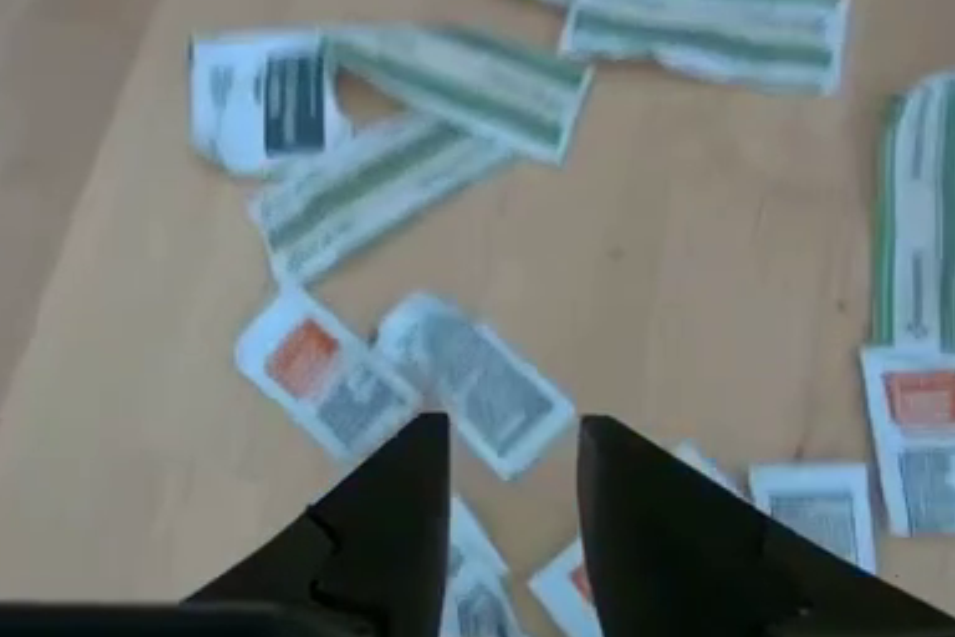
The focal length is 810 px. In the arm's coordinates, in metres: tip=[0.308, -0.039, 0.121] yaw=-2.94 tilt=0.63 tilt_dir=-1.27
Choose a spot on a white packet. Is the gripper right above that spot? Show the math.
White packet: at (508, 409)
Going straight down, the gripper lands at: (495, 499)
Offset right in the image ≈ 0.005 m
Offset up in the image ≈ 0.025 m
Image right, in the arm's axes = (cos(yaw), sin(yaw)) = (cos(-2.94), sin(-2.94)) = (-0.980, -0.200)
Image up, in the arm's axes = (-sin(yaw), cos(yaw)) = (0.200, -0.980)
Move = offset right * image right + offset up * image up = 0.005 * (-0.980, -0.200) + 0.025 * (0.200, -0.980) = (0.000, -0.026) m
New position = tip + move = (0.308, -0.039) + (0.000, -0.026) = (0.308, -0.065) m
Distance to move = sqrt(0.000^2 + (-0.026)^2) = 0.026 m
Lined up (within 0.02 m)? 0.026 >= 0.02, so no
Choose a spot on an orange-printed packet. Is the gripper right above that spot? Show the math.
Orange-printed packet: at (933, 434)
Going straight down, the gripper lands at: (495, 499)
Offset right in the image ≈ 0.122 m
Offset up in the image ≈ 0.016 m
Image right, in the arm's axes = (cos(yaw), sin(yaw)) = (cos(-2.94), sin(-2.94)) = (-0.980, -0.200)
Image up, in the arm's axes = (-sin(yaw), cos(yaw)) = (0.200, -0.980)
Move = offset right * image right + offset up * image up = 0.122 * (-0.980, -0.200) + 0.016 * (0.200, -0.980) = (-0.116, -0.040) m
New position = tip + move = (0.308, -0.039) + (-0.116, -0.040) = (0.192, -0.079) m
Distance to move = sqrt((-0.116)^2 + (-0.040)^2) = 0.123 m
Lined up (within 0.02 m)? 0.123 >= 0.02, so no
